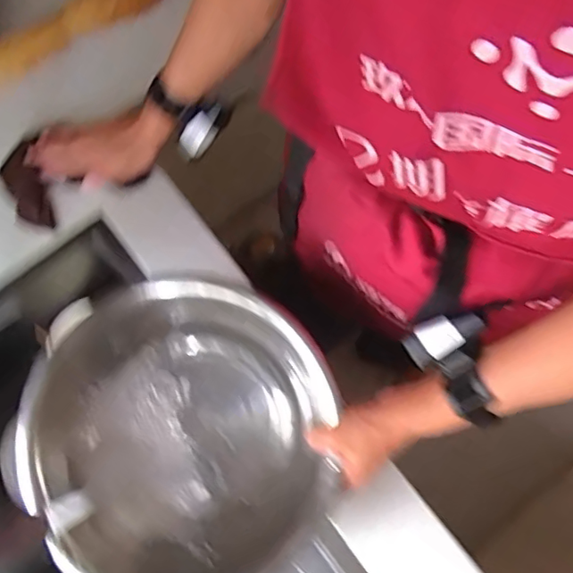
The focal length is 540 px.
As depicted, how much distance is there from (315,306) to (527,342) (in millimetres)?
639

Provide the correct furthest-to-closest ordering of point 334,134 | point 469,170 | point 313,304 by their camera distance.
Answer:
point 313,304
point 334,134
point 469,170

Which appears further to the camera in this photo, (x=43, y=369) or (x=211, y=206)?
(x=211, y=206)

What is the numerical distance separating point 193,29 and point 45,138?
0.293 m

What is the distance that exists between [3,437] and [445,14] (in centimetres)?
82.6

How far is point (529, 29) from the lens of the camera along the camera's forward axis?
21.2cm

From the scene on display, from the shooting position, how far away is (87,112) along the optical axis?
0.781 metres

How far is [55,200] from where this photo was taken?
712 millimetres

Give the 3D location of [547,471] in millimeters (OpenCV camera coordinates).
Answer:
(561, 400, 1208)

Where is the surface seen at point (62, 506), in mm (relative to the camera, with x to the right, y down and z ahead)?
(-218, 214, 516)

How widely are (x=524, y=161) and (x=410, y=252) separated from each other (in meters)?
0.191

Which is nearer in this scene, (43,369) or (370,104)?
(370,104)

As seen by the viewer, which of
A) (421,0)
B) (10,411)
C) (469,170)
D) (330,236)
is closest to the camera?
(421,0)

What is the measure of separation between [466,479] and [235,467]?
2.671 ft

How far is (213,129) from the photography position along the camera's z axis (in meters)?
0.626

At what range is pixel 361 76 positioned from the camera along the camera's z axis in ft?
1.014

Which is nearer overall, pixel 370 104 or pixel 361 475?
pixel 370 104

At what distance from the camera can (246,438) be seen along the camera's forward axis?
63.9cm

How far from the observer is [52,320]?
0.799m

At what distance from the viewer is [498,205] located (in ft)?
1.120

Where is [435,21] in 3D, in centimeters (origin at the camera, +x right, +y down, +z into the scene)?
(6.4, -11.4, 24.1)

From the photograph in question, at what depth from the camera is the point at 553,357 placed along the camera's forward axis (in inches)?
16.42

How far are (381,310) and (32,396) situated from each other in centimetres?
38.5
